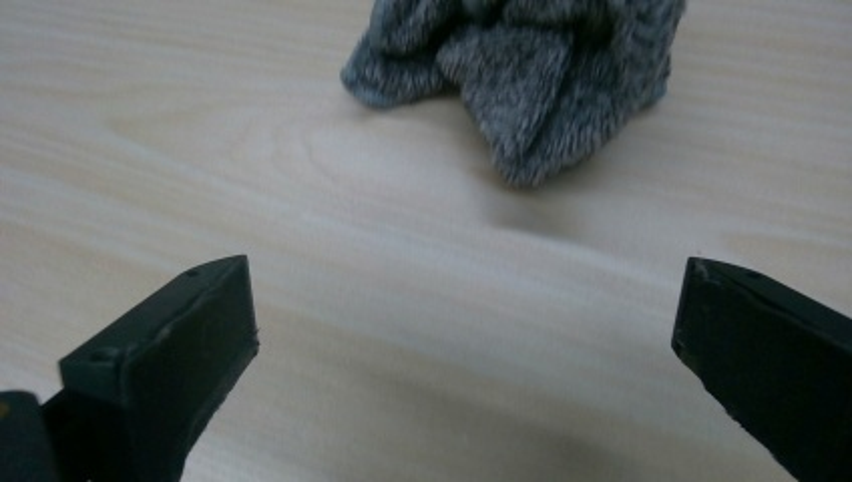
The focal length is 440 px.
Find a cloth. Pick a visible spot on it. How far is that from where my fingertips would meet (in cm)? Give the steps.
Where the fingertips would meet: at (459, 274), depth ~ 11.2 cm
Cloth: at (555, 65), depth ~ 13.6 cm
Ahead = object depth - fingertip depth = 13.6 - 11.2 = 2.4 cm
Right of the fingertips ~ 3.2 cm
Down from the fingertips ~ -6.4 cm
Total distance = sqrt(ahead**2 + right**2 + down**2) = sqrt(2.4**2 + 3.2**2 + (-6.4)**2) = 7.5 cm
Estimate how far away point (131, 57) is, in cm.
20.8
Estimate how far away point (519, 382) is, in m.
0.130
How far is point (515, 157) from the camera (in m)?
0.140
